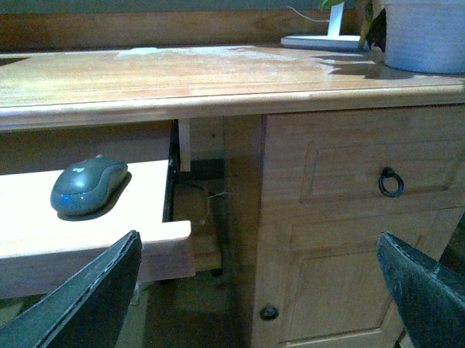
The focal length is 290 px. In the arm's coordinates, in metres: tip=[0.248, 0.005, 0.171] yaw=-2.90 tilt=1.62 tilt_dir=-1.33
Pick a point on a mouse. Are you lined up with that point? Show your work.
Mouse: at (83, 188)
Where the gripper would land, going straight down: (254, 291)
Gap right in the image ≈ -0.149 m
Gap up in the image ≈ 0.152 m
Image right, in the arm's axes = (cos(yaw), sin(yaw)) = (cos(-2.90), sin(-2.90)) = (-0.971, -0.239)
Image up, in the arm's axes = (-sin(yaw), cos(yaw)) = (0.239, -0.971)
Move = gap right · image right + gap up · image up = -0.149 · (-0.971, -0.239) + 0.152 · (0.239, -0.971) = (0.181, -0.112) m
New position = tip + move = (0.248, 0.005) + (0.181, -0.112) = (0.429, -0.107) m
Distance to move = √(0.181² + (-0.112)²) = 0.213 m
Lined up (within 0.02 m)? 0.213 ≥ 0.02, so no
